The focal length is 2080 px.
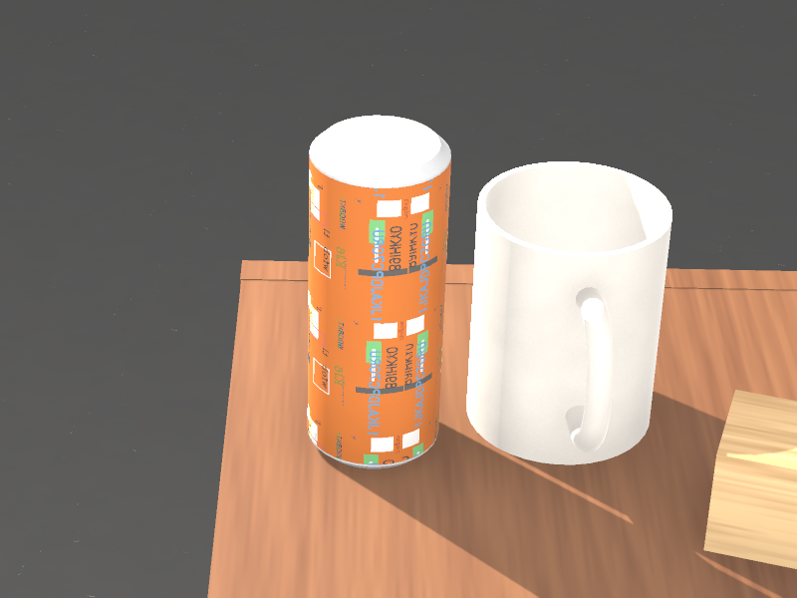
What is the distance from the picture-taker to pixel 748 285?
0.955 metres

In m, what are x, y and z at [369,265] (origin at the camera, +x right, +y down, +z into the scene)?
(-0.011, -0.012, 0.773)

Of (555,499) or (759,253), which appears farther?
(759,253)

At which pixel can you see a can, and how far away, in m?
(377, 289), 0.779 m

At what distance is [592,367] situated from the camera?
77.0 cm

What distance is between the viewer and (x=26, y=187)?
146.19 inches

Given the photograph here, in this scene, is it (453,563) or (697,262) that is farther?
(697,262)

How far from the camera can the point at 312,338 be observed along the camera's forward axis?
2.656ft

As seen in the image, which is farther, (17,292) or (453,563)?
(17,292)

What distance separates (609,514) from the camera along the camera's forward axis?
0.806 m

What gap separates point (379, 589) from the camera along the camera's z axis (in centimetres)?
76.4

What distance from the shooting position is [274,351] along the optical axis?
898mm

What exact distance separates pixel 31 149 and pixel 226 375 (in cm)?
83.6

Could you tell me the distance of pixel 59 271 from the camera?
3.472 meters

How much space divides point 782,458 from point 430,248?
0.151 meters

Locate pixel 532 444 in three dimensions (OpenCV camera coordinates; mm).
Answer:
(53, 58, 831)

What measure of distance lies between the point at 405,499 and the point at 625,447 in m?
0.095

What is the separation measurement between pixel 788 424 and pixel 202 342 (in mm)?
2558
